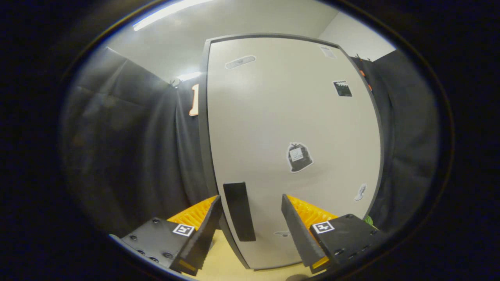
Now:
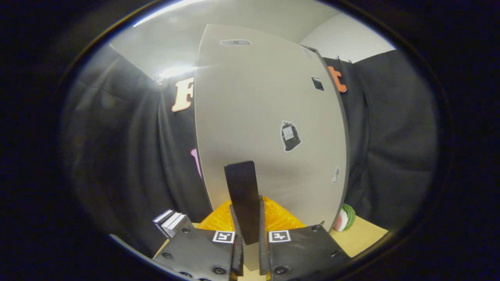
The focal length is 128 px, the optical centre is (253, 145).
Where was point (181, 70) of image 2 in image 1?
[195, 72]
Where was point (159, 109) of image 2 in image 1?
[176, 113]
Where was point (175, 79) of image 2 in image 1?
[191, 82]
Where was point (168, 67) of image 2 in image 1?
[184, 70]
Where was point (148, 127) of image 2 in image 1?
[165, 131]
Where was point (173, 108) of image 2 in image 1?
[190, 112]
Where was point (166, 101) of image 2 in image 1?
[183, 105]
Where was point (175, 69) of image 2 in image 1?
[191, 72]
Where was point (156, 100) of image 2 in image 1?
[173, 103]
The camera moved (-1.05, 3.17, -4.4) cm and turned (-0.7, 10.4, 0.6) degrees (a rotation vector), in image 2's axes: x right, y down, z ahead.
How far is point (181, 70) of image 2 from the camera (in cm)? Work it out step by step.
Same point in image 1: (195, 72)
Lens distortion: too large to triangulate
Depth ≈ 77.9 cm
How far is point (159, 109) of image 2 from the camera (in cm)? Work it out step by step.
Same point in image 1: (176, 113)
Lens distortion: too large to triangulate
Depth ≈ 75.9 cm
